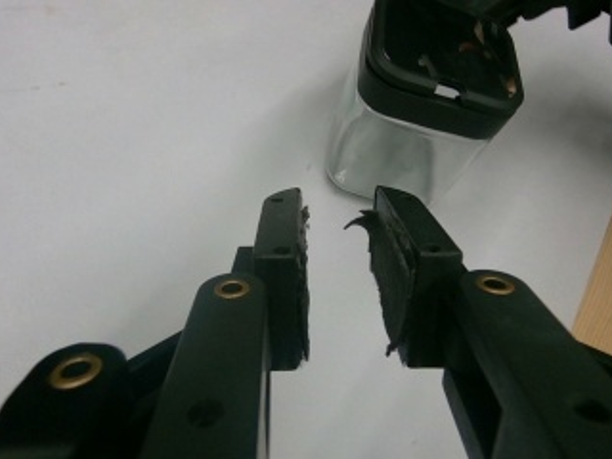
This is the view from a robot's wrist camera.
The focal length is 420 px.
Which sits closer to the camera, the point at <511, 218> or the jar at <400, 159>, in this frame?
The jar at <400, 159>
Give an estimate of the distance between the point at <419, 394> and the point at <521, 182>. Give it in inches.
6.8 inches
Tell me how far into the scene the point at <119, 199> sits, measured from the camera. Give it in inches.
8.4 inches
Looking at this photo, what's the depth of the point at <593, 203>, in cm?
29.4 centimeters
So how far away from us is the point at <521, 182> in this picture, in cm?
28.8 centimeters
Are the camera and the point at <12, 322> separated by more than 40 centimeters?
No
